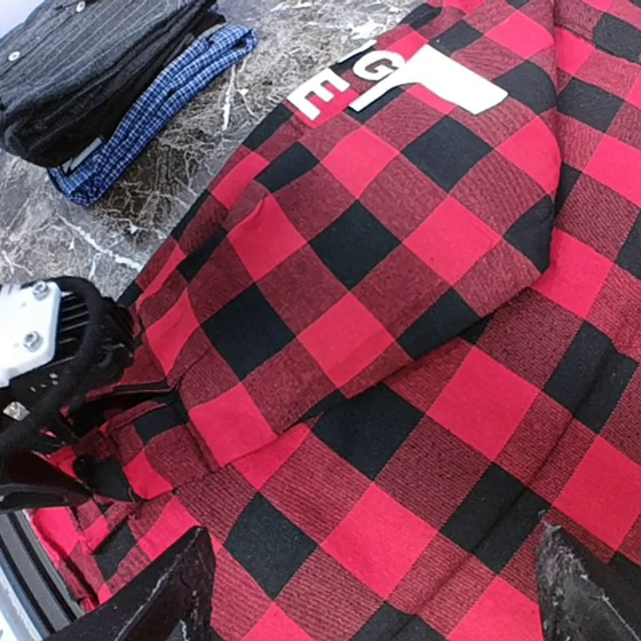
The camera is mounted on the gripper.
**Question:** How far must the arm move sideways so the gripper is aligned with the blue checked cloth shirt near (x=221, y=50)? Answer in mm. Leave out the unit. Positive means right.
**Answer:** -133

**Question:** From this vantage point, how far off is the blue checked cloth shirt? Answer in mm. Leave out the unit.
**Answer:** 330

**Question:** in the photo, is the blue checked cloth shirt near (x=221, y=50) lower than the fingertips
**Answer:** no

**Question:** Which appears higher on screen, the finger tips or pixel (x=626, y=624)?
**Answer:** the finger tips

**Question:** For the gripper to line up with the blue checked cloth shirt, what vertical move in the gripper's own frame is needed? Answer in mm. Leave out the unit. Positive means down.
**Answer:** -155

